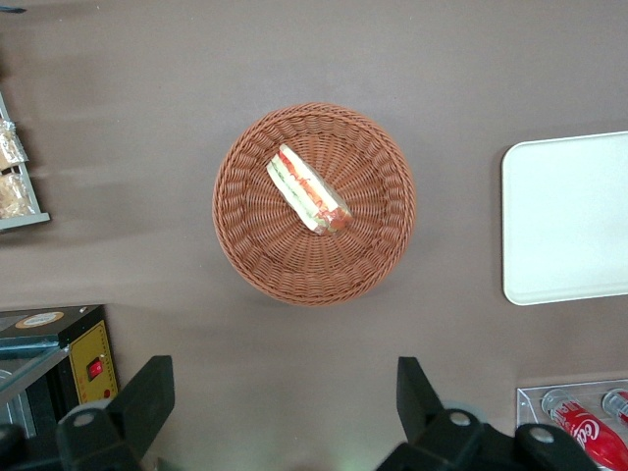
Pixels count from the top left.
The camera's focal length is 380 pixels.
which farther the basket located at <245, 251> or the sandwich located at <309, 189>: the basket
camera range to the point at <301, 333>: 642 mm
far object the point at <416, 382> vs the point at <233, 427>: the point at <233, 427>
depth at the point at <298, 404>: 667 mm
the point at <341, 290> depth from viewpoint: 585 mm
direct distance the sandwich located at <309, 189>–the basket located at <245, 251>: 157 mm
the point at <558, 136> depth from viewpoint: 584 mm
